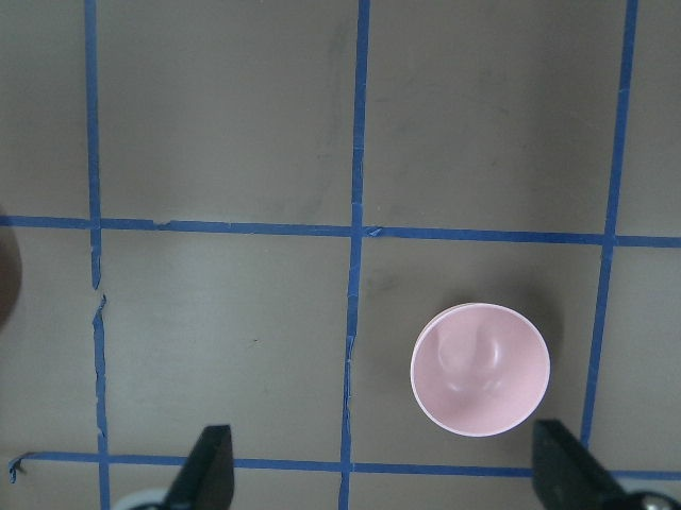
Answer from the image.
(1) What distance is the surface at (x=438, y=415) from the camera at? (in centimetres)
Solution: Estimated at 43.4 cm.
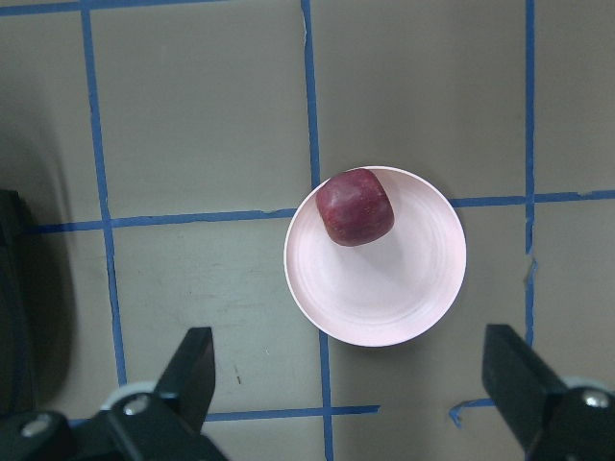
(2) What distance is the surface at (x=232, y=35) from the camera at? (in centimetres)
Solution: Estimated at 48.6 cm.
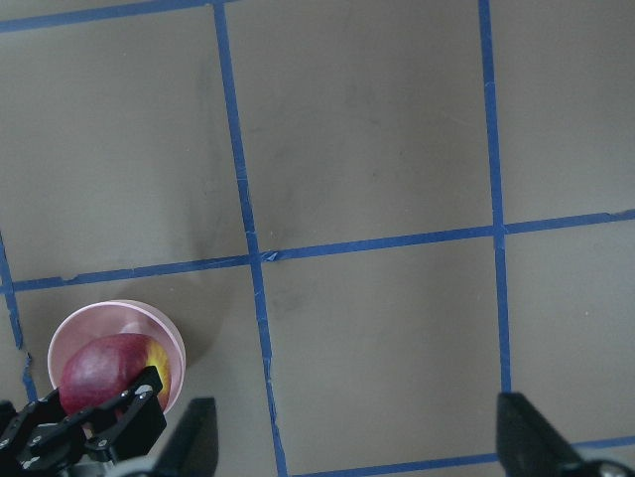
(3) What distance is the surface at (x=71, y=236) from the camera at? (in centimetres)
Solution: Estimated at 44.0 cm.
